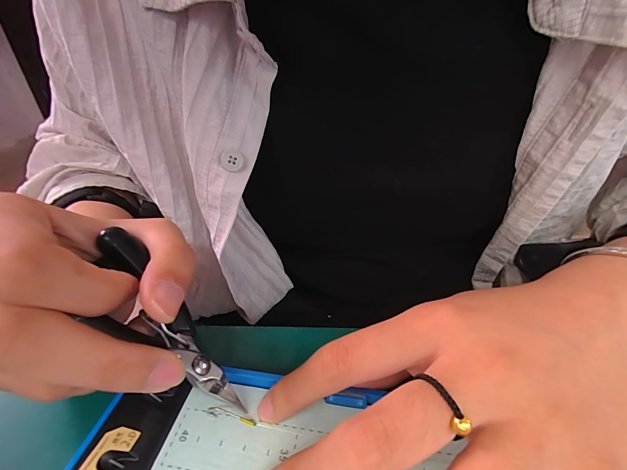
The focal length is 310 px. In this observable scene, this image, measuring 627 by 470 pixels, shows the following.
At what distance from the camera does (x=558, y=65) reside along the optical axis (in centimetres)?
16.2

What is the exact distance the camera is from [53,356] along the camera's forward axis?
0.300 ft

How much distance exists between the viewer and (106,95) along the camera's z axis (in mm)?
186

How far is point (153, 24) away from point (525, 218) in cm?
24.2

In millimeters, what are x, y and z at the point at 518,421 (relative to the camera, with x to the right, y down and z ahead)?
(64, 58, 97)

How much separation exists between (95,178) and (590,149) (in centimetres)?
34.2

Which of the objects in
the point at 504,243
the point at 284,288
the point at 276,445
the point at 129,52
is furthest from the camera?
the point at 284,288

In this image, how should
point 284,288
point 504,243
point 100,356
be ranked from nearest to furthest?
point 100,356 < point 504,243 < point 284,288

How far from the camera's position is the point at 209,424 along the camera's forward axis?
0.443ft

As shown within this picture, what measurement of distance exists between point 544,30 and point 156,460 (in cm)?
25.7

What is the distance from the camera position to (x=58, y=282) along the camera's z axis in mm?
95

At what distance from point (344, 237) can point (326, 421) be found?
0.171 metres

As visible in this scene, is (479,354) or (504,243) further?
(504,243)

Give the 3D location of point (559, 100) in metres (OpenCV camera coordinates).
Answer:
(0.130, -0.071, 0.166)

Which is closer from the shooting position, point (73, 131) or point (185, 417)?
point (185, 417)

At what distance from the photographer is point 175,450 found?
0.416 ft

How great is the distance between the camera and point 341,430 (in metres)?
0.096

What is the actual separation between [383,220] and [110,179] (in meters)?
0.237

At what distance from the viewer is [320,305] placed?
28.2 cm

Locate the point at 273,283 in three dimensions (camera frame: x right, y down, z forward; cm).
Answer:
(-3.2, 3.9, 25.6)

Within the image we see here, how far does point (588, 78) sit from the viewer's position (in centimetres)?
15.4

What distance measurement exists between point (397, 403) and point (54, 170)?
0.306 m

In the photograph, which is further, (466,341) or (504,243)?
(504,243)
